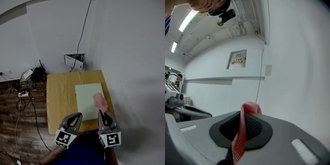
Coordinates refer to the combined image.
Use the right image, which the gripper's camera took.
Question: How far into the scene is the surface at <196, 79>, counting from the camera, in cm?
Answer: It's about 152.9 centimetres away.

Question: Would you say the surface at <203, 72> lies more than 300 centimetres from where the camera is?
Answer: nope

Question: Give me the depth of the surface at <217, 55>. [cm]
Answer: Somewhere near 139.8 centimetres.

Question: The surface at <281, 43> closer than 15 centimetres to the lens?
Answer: nope

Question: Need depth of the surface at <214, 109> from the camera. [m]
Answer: I'd say 1.083 metres.

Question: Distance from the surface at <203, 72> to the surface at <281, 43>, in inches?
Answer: Close to 81.8 inches.

